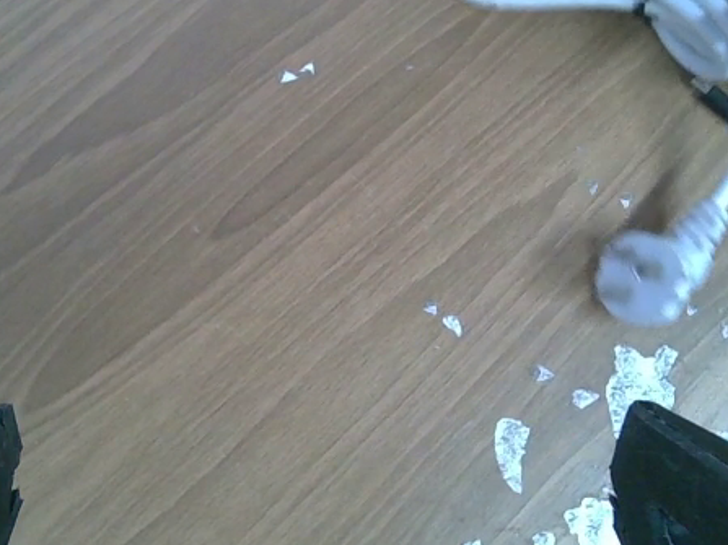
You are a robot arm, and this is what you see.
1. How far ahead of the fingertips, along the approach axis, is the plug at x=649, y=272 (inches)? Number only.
5.3
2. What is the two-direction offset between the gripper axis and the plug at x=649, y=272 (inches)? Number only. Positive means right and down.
(+5.0, +1.9)
